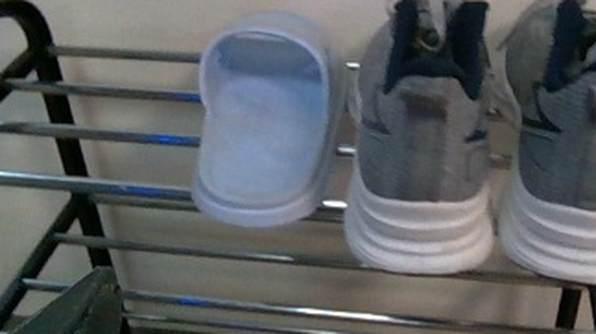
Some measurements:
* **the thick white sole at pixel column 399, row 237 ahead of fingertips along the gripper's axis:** 22 centimeters
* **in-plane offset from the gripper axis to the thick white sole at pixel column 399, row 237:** right 1 centimeter, down 17 centimeters
